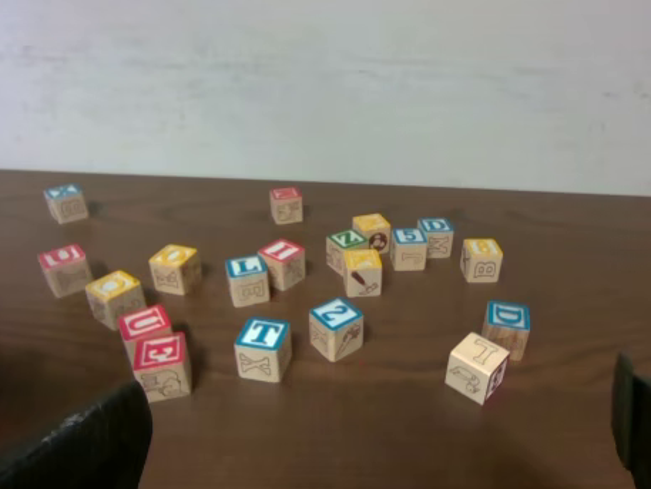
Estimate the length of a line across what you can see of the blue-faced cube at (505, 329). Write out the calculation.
Physical size ≈ 3.2 cm
Edges: (485, 325), (528, 334)
Size in the image = √((528 - 485)² + (334 - 325)²) = 44 px
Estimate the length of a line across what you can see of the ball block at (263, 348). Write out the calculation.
Physical size ≈ 4.1 cm
Edges: (263, 318), (263, 379)
Size in the image = 379 - 318 = 61 px
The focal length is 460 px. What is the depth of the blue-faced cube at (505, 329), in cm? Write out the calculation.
Depth = focal length × physical size / size in the image = 460 × 3.2 / 44 = 33.5 cm
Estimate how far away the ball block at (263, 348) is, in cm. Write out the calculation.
Depth = focal length × physical size / size in the image = 460 × 4.1 / 61 = 30.9 cm
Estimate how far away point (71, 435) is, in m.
0.072
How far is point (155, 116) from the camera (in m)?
0.575
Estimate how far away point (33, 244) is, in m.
0.455
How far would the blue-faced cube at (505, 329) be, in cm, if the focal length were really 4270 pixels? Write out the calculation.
Depth = focal length × physical size / size in the image = 4270 × 3.2 / 44 = 310.5 cm
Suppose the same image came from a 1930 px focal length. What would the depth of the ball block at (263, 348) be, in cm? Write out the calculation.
Depth = focal length × physical size / size in the image = 1930 × 4.1 / 61 = 129.7 cm
